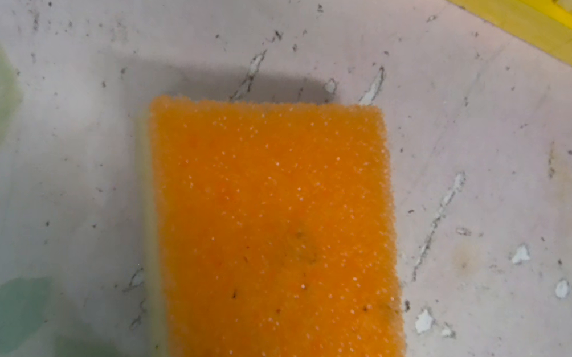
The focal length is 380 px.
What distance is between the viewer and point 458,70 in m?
0.160

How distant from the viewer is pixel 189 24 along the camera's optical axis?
0.395 ft

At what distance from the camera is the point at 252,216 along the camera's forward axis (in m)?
0.096

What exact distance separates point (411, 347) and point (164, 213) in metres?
0.099

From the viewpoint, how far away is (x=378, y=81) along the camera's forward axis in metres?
0.145

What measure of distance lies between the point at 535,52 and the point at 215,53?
0.130 m

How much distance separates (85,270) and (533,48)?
183 mm

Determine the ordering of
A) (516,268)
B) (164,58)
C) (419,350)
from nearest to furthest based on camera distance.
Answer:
(164,58) → (419,350) → (516,268)

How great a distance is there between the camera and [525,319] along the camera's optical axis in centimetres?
15.9

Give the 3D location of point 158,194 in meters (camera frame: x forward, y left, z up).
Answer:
(0.089, 0.031, -0.004)

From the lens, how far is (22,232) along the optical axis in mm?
93

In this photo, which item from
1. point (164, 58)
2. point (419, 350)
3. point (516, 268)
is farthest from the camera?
point (516, 268)

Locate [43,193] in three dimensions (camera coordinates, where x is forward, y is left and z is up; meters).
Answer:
(0.097, 0.068, -0.004)

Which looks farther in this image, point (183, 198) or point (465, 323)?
point (465, 323)

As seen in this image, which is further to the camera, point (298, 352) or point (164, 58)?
point (164, 58)

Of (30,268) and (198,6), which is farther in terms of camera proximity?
(198,6)

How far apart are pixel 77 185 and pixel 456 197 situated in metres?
0.130

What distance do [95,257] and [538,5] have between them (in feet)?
0.559

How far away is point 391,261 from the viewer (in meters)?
0.109

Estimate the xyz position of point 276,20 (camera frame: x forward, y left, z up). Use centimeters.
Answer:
(13.3, 0.5, 4.8)

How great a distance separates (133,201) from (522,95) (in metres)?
0.153

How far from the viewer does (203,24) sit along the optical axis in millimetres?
122

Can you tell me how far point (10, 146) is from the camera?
0.313 ft
